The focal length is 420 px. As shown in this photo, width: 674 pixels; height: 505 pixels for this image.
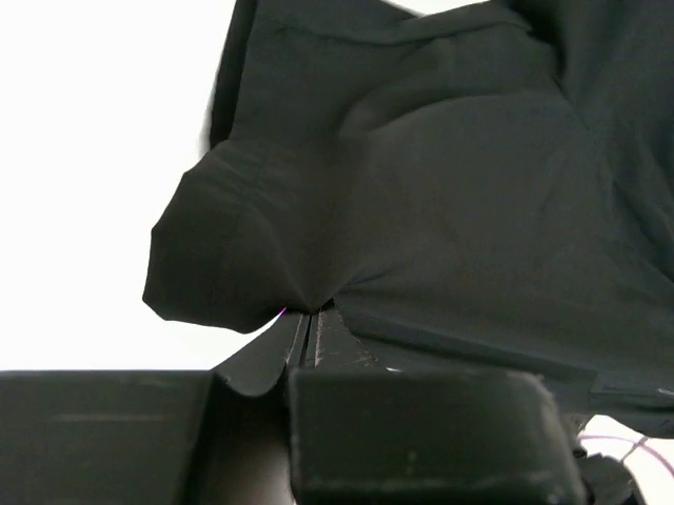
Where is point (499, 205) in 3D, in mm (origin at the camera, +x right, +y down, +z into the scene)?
(116, -35, 281)

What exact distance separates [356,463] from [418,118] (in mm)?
243

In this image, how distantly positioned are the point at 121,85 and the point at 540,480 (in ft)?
0.977

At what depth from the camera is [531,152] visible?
28.2 centimetres

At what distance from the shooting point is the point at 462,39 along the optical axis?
258mm

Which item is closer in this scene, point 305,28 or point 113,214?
point 305,28

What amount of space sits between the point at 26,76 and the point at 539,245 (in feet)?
1.153

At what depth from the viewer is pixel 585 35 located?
0.880 ft

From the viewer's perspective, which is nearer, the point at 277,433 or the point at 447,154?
the point at 277,433

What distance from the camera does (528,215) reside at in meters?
0.291

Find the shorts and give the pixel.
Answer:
[421, 189]

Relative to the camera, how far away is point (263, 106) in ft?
0.809

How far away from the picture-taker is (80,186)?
284mm

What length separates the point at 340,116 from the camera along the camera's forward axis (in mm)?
252

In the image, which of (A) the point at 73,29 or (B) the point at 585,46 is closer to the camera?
(A) the point at 73,29

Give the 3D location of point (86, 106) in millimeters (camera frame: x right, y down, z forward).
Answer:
(-153, -95, 259)

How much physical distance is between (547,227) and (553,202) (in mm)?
19

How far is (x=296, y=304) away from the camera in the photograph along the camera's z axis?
12.7cm
